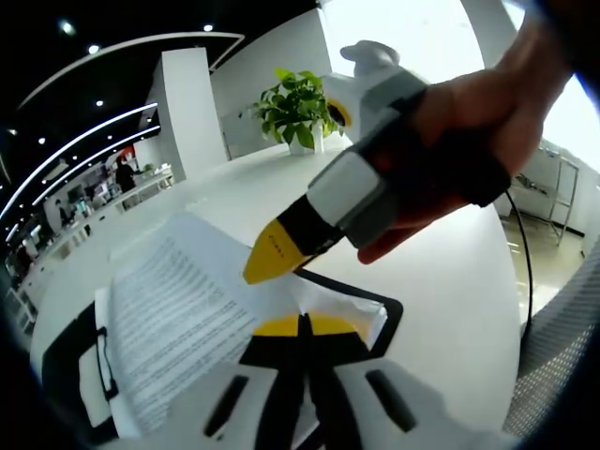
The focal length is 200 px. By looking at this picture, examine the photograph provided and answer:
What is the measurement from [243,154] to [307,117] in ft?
9.55

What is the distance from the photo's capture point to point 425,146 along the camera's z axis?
81 millimetres

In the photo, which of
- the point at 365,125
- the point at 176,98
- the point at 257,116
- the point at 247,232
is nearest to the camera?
the point at 365,125

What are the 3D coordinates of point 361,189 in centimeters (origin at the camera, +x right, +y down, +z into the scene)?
(2.6, -1.6, 8.5)

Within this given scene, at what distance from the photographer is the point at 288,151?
896mm

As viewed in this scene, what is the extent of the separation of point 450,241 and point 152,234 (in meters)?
0.49

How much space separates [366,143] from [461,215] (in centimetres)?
20.6

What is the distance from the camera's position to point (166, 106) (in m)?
1.81

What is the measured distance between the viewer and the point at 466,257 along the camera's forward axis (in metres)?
0.14

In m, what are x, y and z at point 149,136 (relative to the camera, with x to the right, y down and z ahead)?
(-5.154, -2.977, 4.626)

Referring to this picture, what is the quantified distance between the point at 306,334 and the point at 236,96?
12.219 feet

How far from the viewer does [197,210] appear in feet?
1.26

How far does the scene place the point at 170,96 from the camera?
1734mm

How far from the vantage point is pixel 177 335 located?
0.359 ft

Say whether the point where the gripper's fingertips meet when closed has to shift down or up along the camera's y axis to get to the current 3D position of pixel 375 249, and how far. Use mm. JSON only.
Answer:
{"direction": "up", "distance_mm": 42}

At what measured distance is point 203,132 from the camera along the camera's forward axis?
91.39 inches

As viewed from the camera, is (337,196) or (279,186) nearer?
(337,196)

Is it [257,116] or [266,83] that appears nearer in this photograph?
[257,116]

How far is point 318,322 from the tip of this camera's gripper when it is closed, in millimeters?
20

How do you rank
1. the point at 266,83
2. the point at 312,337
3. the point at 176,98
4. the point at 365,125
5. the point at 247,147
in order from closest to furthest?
the point at 312,337
the point at 365,125
the point at 176,98
the point at 266,83
the point at 247,147

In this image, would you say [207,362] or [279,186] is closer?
[207,362]

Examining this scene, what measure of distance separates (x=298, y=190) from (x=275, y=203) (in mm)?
60

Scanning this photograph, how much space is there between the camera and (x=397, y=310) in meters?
0.12

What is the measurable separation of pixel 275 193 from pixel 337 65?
2.33 metres

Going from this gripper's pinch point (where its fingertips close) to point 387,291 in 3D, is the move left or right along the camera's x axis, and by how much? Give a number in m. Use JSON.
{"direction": "right", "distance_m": 0.060}

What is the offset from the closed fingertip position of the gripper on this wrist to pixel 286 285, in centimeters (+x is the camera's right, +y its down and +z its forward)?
(-1.6, -1.2, 3.0)

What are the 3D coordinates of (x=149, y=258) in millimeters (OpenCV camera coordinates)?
(-221, 48, 218)
